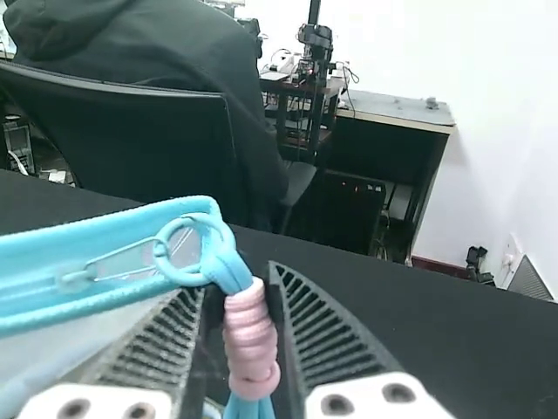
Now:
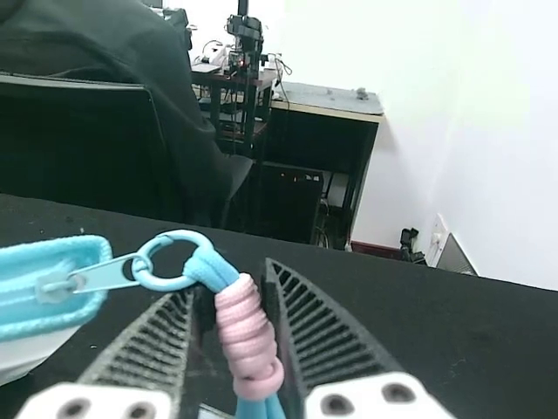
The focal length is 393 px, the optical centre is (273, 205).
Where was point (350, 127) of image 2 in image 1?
[418, 137]
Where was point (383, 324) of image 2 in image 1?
[459, 350]
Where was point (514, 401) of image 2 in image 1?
out of view
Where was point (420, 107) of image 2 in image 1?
[496, 119]
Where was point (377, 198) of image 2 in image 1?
[443, 213]
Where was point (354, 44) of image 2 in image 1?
[426, 53]
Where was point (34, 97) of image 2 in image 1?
[121, 103]
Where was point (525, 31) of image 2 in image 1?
out of view
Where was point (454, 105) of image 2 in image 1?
[535, 117]
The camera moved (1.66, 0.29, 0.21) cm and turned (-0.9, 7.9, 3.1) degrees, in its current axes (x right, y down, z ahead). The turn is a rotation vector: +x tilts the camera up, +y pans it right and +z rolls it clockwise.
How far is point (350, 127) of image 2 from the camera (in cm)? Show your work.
Match in image 1: (418, 137)
Lens distortion: small
Without the rotation = (418, 137) rotated by (0.9, -7.9, -3.1) degrees = (356, 127)
Shift in x = 356 − 350 = 6 px, too small to triangulate
Estimated depth ≈ 155.0 cm
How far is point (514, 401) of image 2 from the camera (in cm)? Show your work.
Match in image 1: out of view, so can't triangulate
Estimated depth ≈ 27.9 cm
